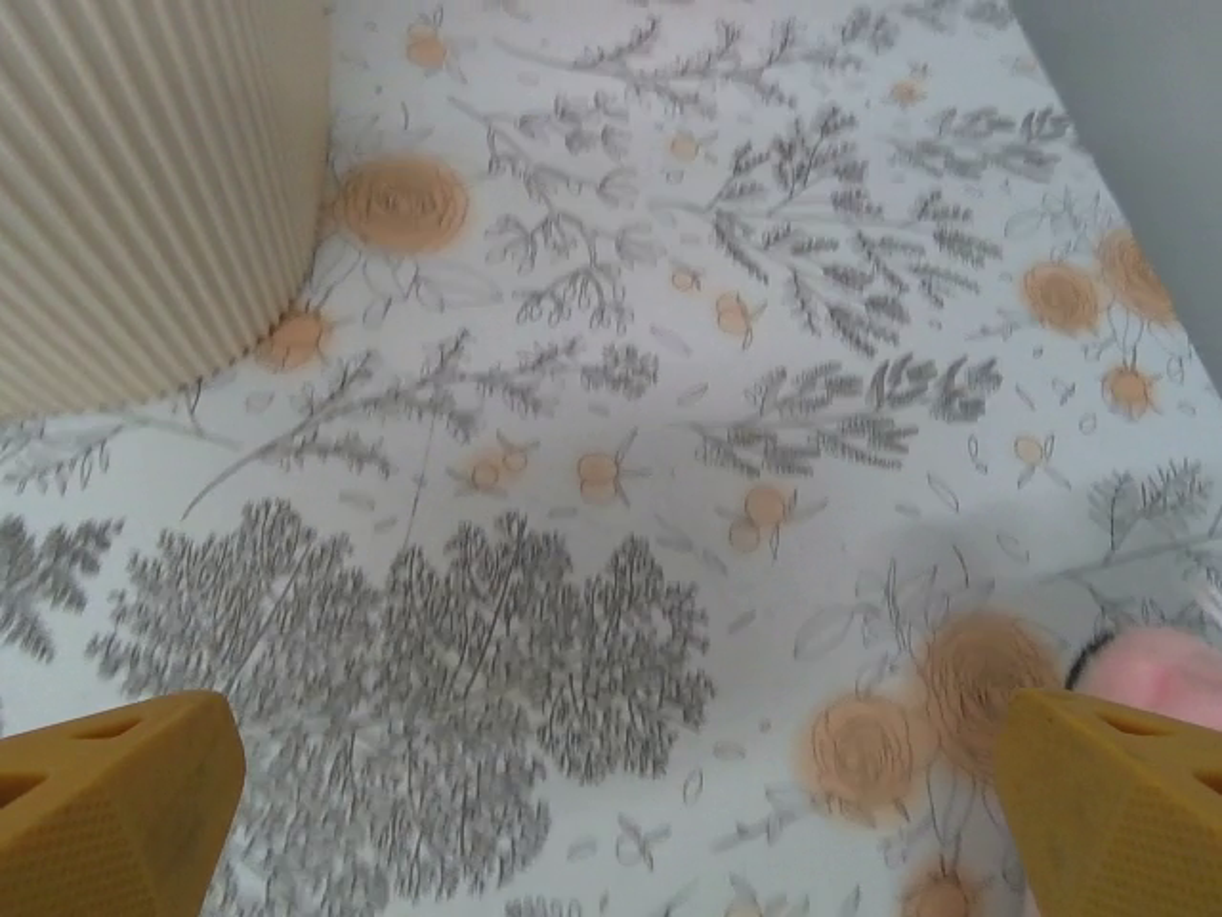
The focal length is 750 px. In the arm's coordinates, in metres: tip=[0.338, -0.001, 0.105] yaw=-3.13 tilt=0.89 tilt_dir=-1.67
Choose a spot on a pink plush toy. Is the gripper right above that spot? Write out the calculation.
Pink plush toy: at (1156, 673)
Where the gripper would land: (567, 764)
Offset right in the image ≈ 0.106 m
Offset up in the image ≈ 0.013 m
Image right, in the arm's axes = (cos(yaw), sin(yaw)) = (cos(-3.13), sin(-3.13)) = (-1.000, -0.012)
Image up, in the arm's axes = (-sin(yaw), cos(yaw)) = (0.012, -1.000)
Move = offset right * image right + offset up * image up = 0.106 * (-1.000, -0.012) + 0.013 * (0.012, -1.000) = (-0.106, -0.014) m
Goal = tip + move = (0.338, -0.001) + (-0.106, -0.014) = (0.232, -0.015) m
Length of the move = sqrt((-0.106)^2 + (-0.014)^2) = 0.107 m
Lined up (within 0.02 m)? 0.107 >= 0.02, so no
